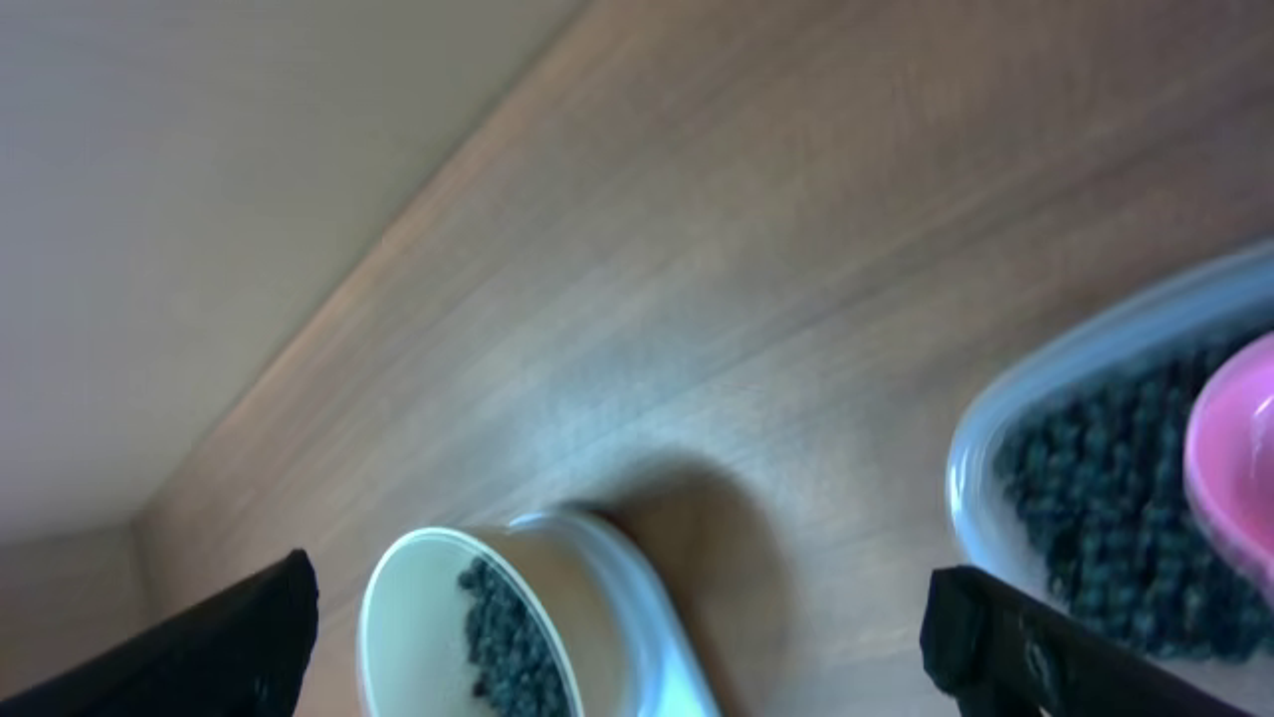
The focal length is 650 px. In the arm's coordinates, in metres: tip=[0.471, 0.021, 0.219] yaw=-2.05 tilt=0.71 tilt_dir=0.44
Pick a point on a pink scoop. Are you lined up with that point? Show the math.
Pink scoop: pixel (1231, 417)
Going straight down, the gripper lands at: (927, 430)
Error right in the picture: about 0.091 m
Error up in the picture: about 0.017 m
Picture right, in the arm's axes = (cos(yaw), sin(yaw)) = (cos(-2.05), sin(-2.05)) = (-0.461, -0.887)
Picture up, in the arm's axes = (-sin(yaw), cos(yaw)) = (0.887, -0.461)
Move = error right * picture right + error up * picture up = 0.091 * (-0.461, -0.887) + 0.017 * (0.887, -0.461) = (-0.027, -0.089) m
Goal = tip + move = (0.471, 0.021) + (-0.027, -0.089) = (0.444, -0.068) m
Distance to move = sqrt((-0.027)^2 + (-0.089)^2) = 0.093 m
Lined up (within 0.02 m)? 0.093 >= 0.02, so no
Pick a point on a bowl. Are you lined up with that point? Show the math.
Bowl: pixel (419, 676)
Going straight down, the gripper lands at: (927, 430)
Error right in the picture: about -0.263 m
Error up in the picture: about -0.160 m
Picture right, in the arm's axes = (cos(yaw), sin(yaw)) = (cos(-2.05), sin(-2.05)) = (-0.461, -0.887)
Picture up, in the arm's axes = (-sin(yaw), cos(yaw)) = (0.887, -0.461)
Move = error right * picture right + error up * picture up = -0.263 * (-0.461, -0.887) + (-0.160) * (0.887, -0.461) = (-0.021, 0.307) m
Goal = tip + move = (0.471, 0.021) + (-0.021, 0.307) = (0.450, 0.328) m
Distance to move = sqrt((-0.021)^2 + 0.307^2) = 0.308 m
Lined up (within 0.02 m)? 0.308 >= 0.02, so no
